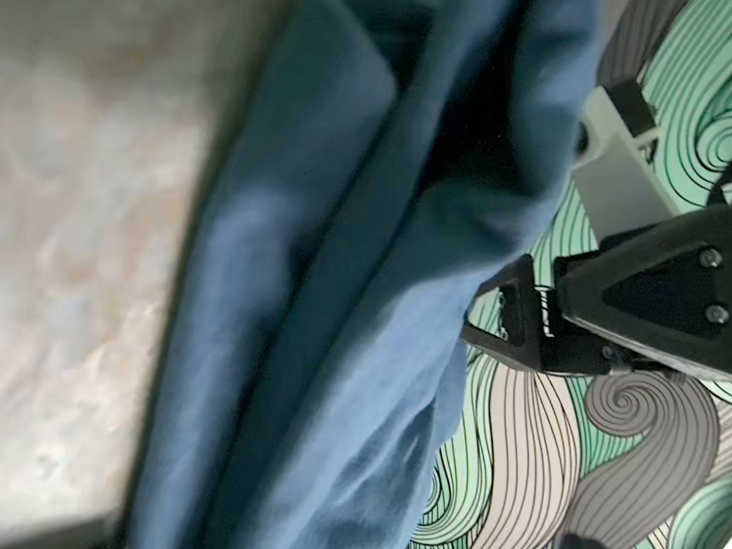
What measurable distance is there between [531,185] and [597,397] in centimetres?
77.0

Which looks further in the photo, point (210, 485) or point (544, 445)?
point (544, 445)

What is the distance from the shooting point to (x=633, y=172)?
0.902 ft

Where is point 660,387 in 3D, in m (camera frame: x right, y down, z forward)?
(0.401, 0.145, 0.721)

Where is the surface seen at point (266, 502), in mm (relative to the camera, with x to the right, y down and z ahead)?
(-17, 37, 88)

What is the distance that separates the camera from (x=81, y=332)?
6.1 cm

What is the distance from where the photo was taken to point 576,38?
6.9 cm

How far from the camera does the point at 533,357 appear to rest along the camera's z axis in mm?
310

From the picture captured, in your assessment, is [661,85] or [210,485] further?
[661,85]

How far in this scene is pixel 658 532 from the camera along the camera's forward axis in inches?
29.75

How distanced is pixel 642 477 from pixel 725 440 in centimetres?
11.6

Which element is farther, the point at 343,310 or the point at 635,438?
the point at 635,438

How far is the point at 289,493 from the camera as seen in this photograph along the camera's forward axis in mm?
89

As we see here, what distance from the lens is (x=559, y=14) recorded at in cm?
6.8

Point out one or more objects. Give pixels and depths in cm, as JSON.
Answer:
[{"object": "t-shirt", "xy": [328, 298], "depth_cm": 8.4}]

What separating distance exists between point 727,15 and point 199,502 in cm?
79.0

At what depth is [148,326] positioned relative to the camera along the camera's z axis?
0.237 ft

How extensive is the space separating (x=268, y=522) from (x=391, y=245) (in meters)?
0.05
